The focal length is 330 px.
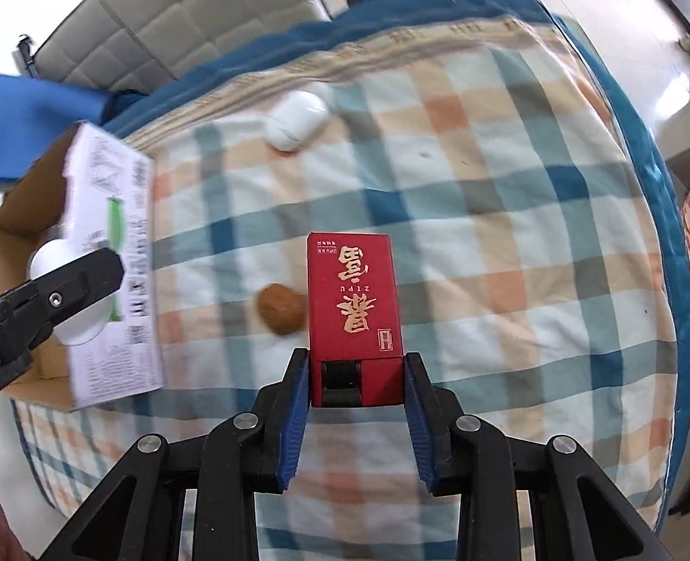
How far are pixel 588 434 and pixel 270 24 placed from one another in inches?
33.48

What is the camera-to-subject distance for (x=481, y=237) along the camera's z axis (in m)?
0.220

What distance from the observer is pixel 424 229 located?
0.231 meters

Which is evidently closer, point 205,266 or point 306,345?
point 306,345

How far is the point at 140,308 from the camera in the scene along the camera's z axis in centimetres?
26.8

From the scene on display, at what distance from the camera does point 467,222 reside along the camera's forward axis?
8.81 inches

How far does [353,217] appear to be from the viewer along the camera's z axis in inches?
9.63

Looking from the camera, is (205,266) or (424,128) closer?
(424,128)

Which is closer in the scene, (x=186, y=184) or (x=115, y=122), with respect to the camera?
(x=186, y=184)

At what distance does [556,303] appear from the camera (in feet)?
0.660

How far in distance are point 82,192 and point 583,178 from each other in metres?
0.403

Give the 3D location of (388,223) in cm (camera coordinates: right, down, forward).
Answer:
(3.2, -4.2, 23.8)

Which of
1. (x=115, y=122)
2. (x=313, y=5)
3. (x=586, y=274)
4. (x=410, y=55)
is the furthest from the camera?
(x=313, y=5)

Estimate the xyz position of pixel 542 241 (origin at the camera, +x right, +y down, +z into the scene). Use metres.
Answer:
(0.143, -0.028, 0.206)

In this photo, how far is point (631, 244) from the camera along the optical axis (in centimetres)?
17.7

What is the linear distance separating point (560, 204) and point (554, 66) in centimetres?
12.2

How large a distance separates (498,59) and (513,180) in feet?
0.356

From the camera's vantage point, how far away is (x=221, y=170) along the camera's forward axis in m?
0.279

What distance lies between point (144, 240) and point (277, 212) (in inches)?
5.92

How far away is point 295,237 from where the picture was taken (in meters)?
0.256

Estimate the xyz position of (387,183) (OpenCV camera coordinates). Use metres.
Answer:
(0.032, -0.074, 0.239)

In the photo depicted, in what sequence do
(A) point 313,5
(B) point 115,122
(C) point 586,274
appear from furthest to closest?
(A) point 313,5, (B) point 115,122, (C) point 586,274

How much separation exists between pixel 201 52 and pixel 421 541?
92.0cm
